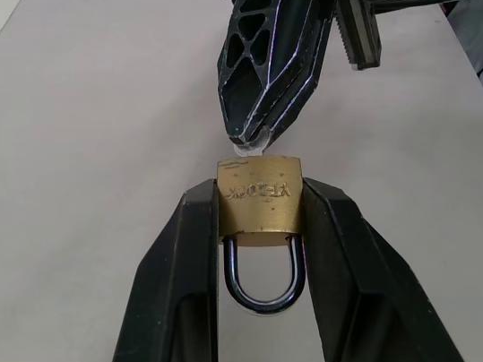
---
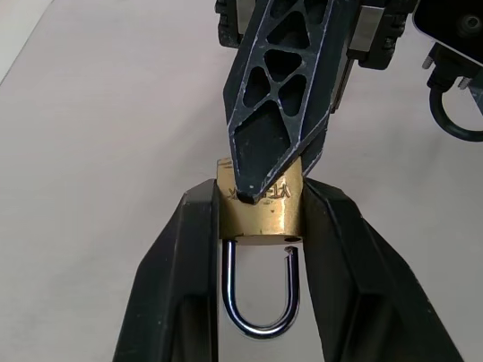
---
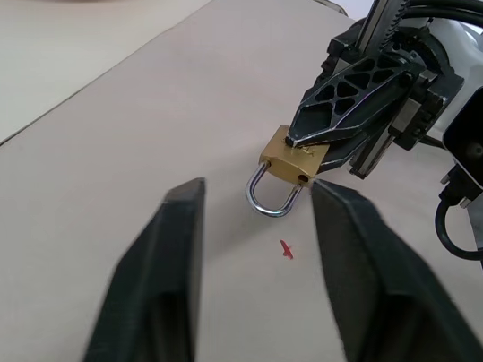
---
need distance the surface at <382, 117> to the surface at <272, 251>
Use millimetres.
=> 118
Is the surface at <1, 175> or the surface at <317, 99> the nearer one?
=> surface at <317, 99>
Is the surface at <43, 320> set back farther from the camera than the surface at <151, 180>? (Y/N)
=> N
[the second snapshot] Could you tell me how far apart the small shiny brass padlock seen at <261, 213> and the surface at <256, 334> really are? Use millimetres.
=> 29
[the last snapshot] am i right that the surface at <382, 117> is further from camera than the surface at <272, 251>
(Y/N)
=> N
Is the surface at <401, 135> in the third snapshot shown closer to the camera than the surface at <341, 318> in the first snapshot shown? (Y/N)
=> N
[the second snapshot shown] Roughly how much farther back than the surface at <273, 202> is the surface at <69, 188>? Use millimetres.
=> 133
